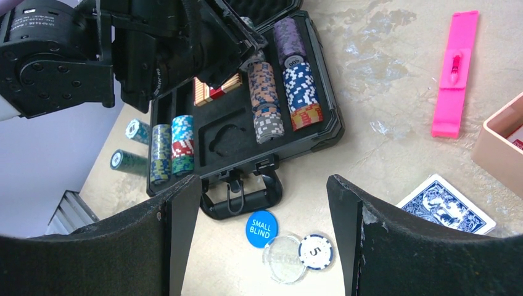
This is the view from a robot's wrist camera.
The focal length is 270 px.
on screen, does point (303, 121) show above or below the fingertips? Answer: In the image, point (303, 121) is above the fingertips.
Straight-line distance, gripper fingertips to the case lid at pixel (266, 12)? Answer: The case lid at pixel (266, 12) is 371 mm away.
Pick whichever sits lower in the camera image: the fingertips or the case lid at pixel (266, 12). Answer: The fingertips are lower in the camera image.
